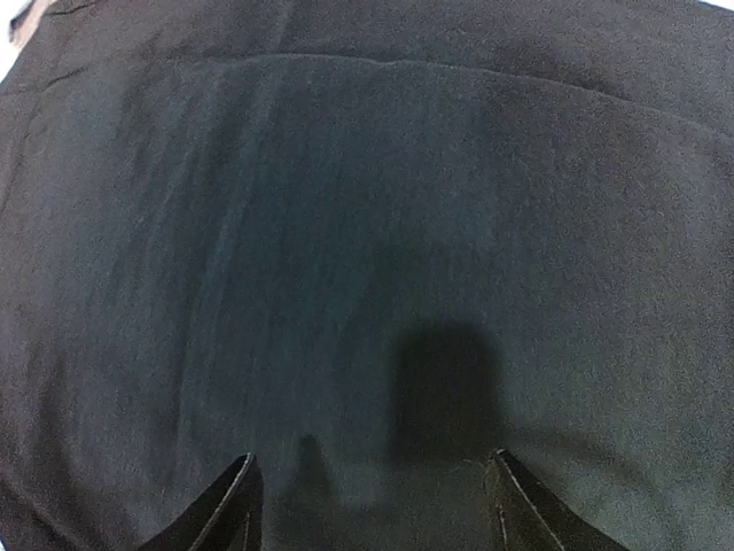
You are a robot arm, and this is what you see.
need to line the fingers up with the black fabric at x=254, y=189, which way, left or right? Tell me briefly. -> left
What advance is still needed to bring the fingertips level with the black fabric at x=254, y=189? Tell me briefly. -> About 0.102 metres, forward only.
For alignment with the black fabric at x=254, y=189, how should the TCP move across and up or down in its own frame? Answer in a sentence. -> Move the gripper 0.051 metres to the left and 0.052 metres up.
